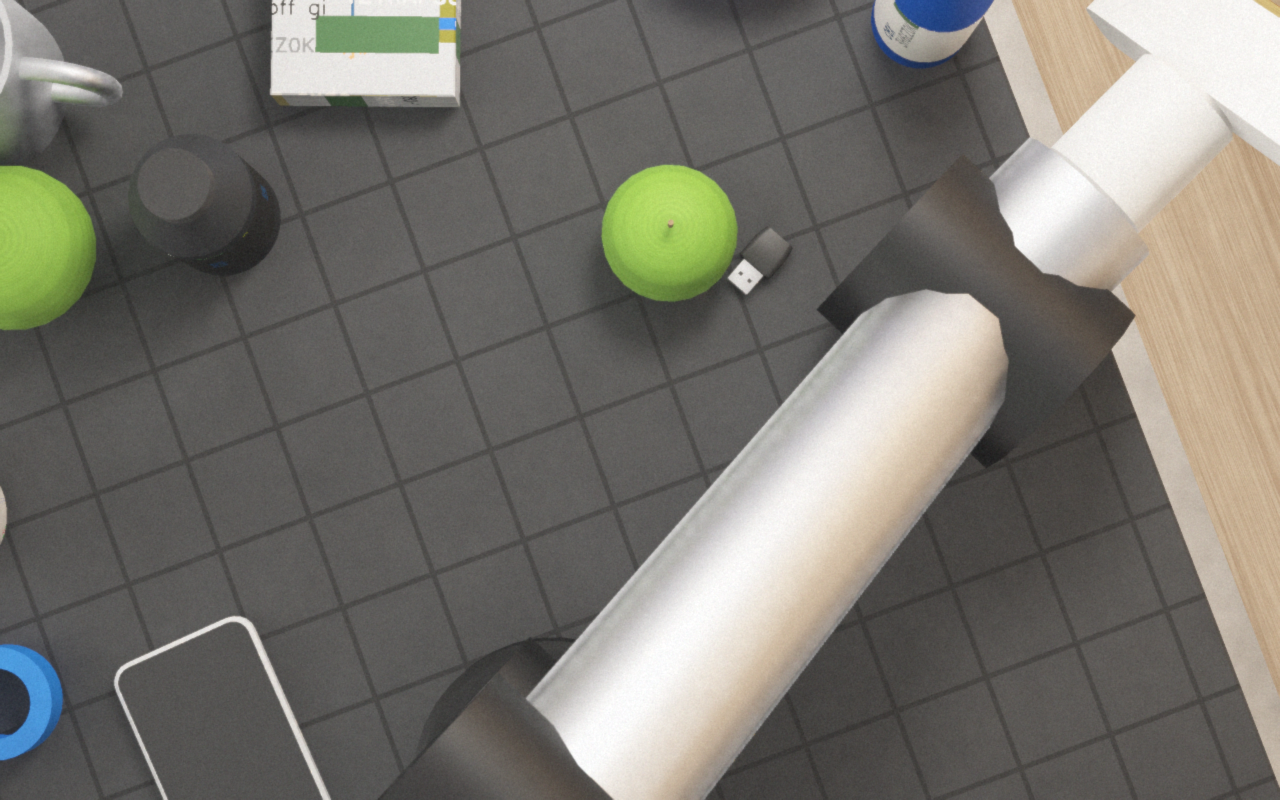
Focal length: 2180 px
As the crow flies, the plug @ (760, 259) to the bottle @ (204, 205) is 10 in.
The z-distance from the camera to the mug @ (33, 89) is 38 in.
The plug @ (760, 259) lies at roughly 40 in from the camera.
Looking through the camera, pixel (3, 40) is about 40 in away.
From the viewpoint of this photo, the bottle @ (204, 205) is 36 in away.
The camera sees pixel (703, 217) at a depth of 38 in.
